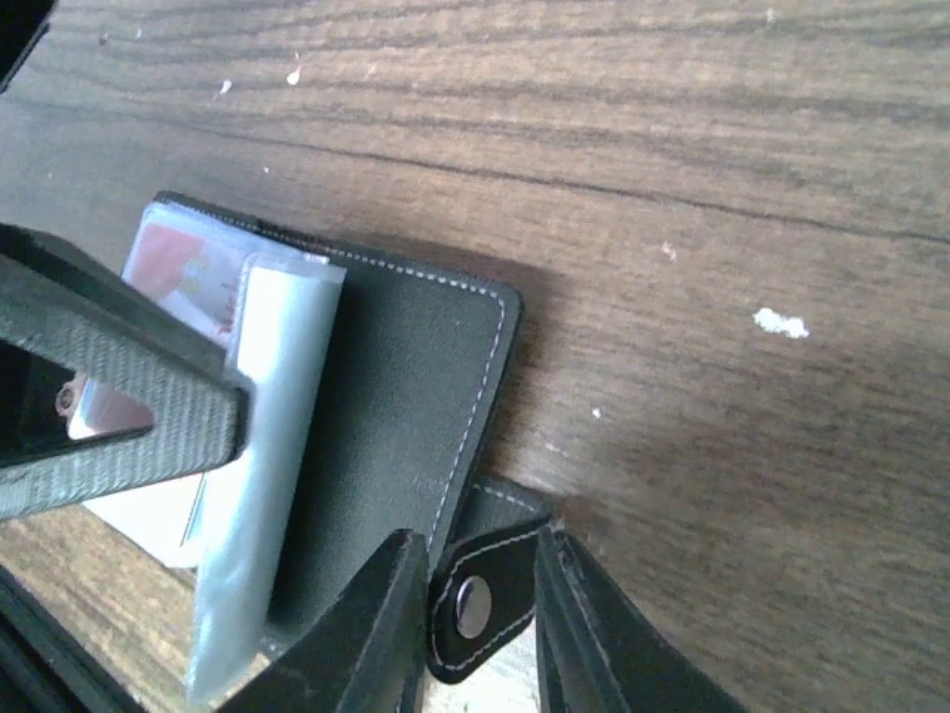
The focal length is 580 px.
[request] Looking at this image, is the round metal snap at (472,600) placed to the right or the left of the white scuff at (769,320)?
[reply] left
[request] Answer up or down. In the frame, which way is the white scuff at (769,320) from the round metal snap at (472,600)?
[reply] up
